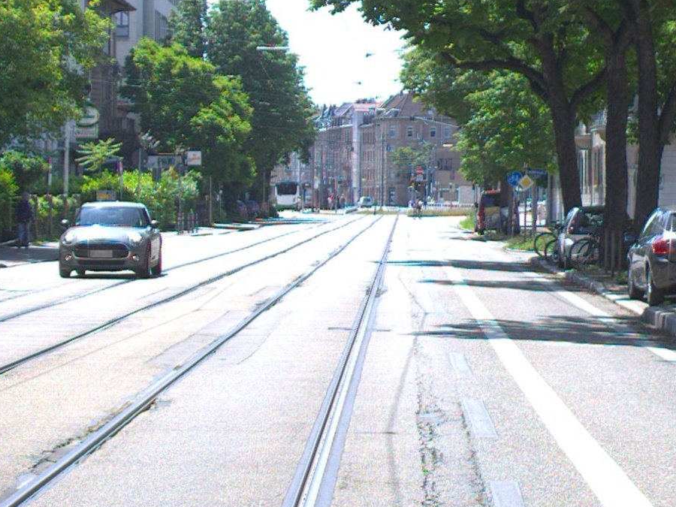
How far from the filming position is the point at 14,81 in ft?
223

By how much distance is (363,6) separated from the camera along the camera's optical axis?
67.5 metres

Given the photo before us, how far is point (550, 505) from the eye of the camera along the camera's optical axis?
42.7 ft

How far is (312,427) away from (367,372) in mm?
5767

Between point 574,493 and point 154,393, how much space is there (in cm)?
701

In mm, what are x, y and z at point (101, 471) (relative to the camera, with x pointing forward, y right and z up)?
(14479, -1324, -1212)

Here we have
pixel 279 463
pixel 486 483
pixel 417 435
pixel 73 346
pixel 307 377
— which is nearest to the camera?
pixel 486 483

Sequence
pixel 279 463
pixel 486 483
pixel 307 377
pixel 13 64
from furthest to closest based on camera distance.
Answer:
1. pixel 13 64
2. pixel 307 377
3. pixel 279 463
4. pixel 486 483

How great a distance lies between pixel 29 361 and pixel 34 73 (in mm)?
45116

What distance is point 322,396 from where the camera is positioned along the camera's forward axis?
20004mm

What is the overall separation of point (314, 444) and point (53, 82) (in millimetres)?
55826

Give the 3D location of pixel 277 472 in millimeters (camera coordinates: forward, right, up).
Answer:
(14447, -339, -1217)

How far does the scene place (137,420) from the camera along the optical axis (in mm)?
17921

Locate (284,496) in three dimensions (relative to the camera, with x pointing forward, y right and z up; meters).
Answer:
(13.33, -0.28, -1.25)

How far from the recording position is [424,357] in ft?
83.4

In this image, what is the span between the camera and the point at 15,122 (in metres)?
65.5

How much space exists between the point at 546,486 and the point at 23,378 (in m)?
8.69

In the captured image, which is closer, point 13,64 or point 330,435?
point 330,435

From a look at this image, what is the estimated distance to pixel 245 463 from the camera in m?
14.9

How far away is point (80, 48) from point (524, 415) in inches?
1971

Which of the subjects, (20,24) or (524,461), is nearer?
(524,461)

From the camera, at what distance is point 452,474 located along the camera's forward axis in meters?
14.4

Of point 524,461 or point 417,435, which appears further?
point 417,435
